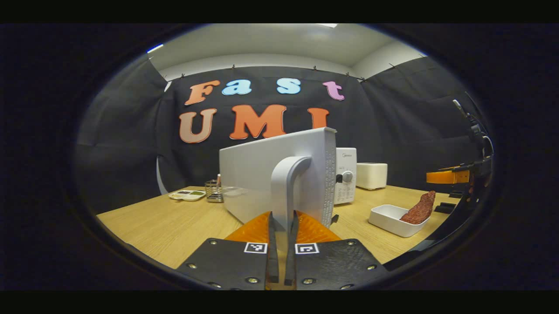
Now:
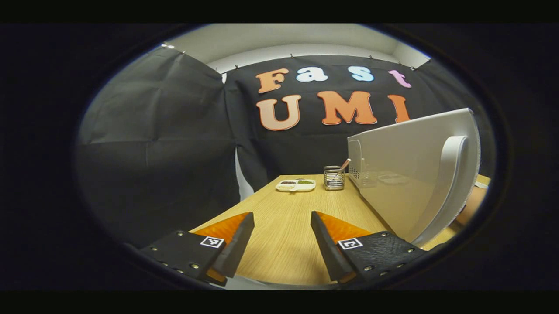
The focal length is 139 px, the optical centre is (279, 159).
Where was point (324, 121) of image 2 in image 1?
[231, 135]
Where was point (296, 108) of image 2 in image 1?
[210, 122]
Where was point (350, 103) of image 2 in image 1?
[262, 117]
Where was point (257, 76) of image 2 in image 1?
[191, 88]
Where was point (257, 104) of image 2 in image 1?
[180, 116]
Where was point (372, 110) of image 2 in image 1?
[283, 125]
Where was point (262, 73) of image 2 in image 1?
[197, 84]
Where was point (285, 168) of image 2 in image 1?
[197, 179]
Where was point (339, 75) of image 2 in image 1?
[263, 88]
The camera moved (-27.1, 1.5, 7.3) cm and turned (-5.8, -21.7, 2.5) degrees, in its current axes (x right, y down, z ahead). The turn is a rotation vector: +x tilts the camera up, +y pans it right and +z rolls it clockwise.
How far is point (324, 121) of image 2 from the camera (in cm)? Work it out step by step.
Match in image 1: (231, 135)
Lens distortion: too large to triangulate
Estimated depth: about 85.2 cm
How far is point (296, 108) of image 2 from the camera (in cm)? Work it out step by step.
Match in image 1: (210, 122)
Lens distortion: too large to triangulate
Estimated depth: about 88.4 cm
